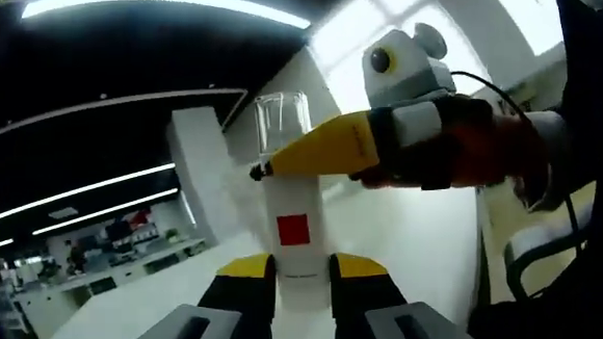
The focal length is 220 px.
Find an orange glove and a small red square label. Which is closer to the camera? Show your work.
Orange glove: at (475, 156), depth ~ 13.8 cm
Small red square label: at (291, 218), depth ~ 10.6 cm
Compare the depths: 10.6 < 13.8
Answer: small red square label
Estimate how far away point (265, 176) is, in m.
0.108
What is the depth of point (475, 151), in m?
0.136
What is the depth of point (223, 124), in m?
4.280
